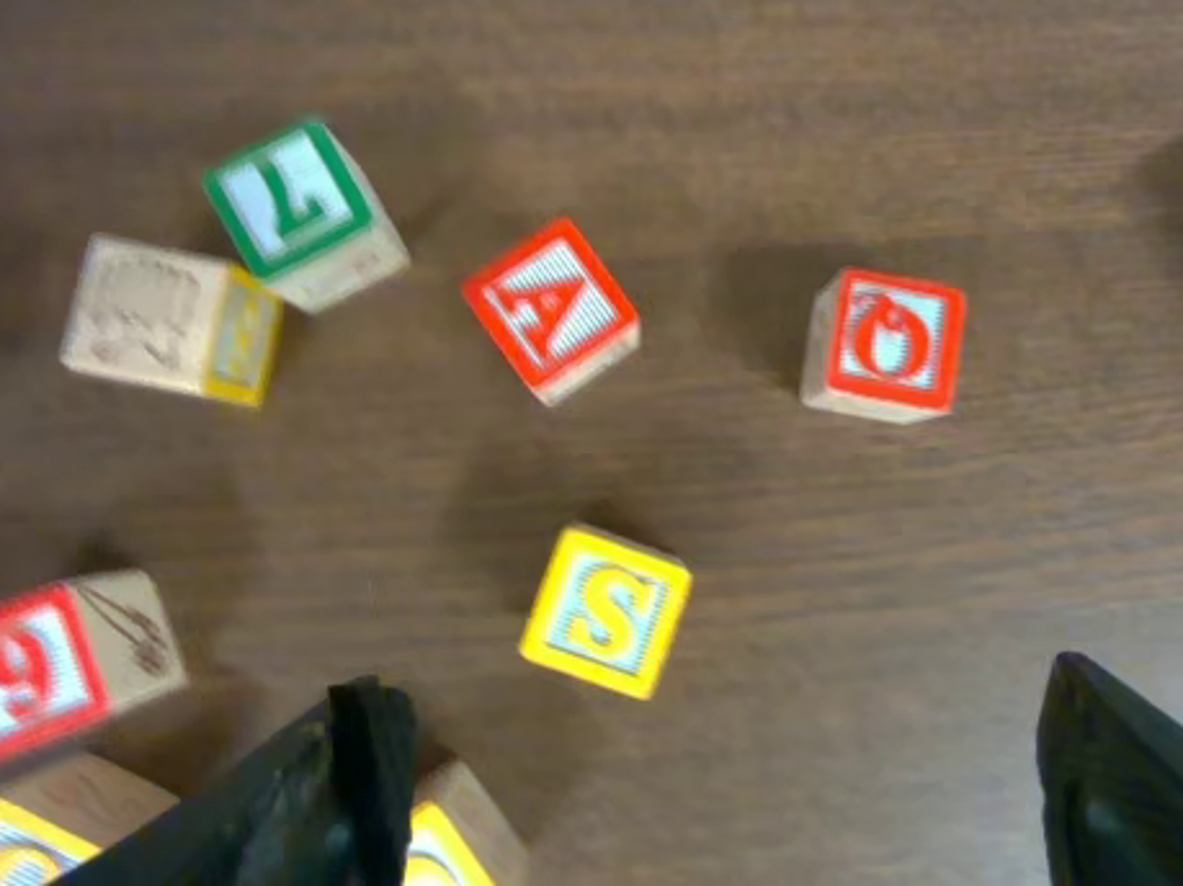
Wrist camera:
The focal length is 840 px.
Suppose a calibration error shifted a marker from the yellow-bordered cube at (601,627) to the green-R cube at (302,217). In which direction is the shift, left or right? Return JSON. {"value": "left"}
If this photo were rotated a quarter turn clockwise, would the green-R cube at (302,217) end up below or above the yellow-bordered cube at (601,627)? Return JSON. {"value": "above"}
